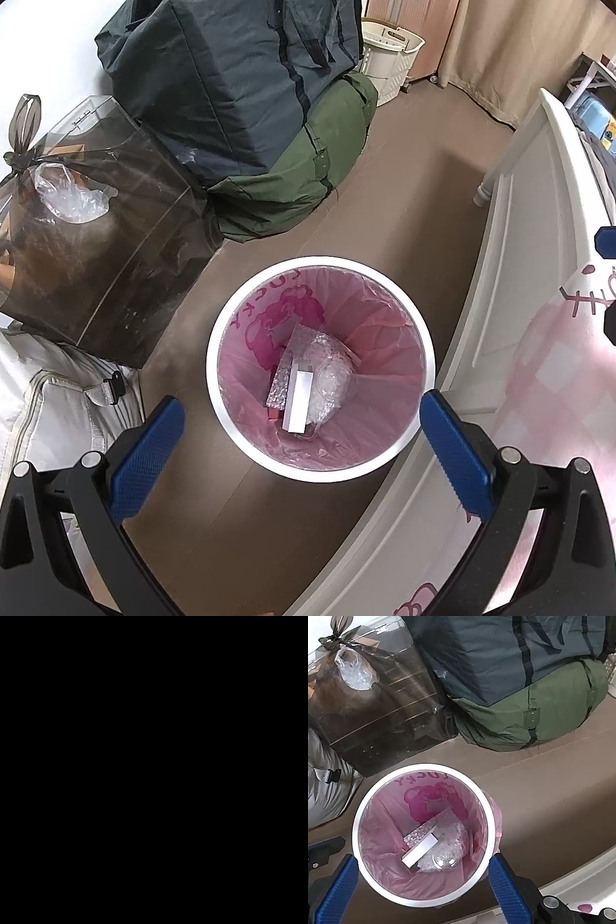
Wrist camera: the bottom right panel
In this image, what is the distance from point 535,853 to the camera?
588 millimetres

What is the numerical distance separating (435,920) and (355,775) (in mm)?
518

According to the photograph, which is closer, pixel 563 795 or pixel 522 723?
pixel 522 723

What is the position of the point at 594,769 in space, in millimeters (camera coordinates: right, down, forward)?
(472, -20, 692)

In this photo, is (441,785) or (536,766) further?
(536,766)

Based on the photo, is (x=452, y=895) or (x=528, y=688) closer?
(x=452, y=895)

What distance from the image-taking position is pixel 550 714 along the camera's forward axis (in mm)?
560

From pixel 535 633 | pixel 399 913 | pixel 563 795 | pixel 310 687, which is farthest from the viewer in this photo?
pixel 563 795

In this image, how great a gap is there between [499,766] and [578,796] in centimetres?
28.1

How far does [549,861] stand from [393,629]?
752mm

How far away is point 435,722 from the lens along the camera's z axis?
642 millimetres

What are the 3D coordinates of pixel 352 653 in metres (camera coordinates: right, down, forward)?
(-0.232, -0.278, 0.419)

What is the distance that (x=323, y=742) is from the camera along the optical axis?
0.526 metres

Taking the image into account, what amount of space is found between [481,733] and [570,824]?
1.263ft

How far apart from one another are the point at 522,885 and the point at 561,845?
1.963ft

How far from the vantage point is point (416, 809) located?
1.677 ft

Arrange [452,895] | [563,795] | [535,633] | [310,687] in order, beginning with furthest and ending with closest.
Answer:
[563,795], [310,687], [535,633], [452,895]

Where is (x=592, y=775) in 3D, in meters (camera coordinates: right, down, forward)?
(0.454, 0.000, 0.684)

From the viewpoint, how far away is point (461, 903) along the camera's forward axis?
20.93 inches

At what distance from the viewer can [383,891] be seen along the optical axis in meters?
0.318

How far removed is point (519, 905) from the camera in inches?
2.95

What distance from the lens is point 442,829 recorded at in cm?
53.9

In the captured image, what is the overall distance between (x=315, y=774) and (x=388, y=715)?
0.234 m
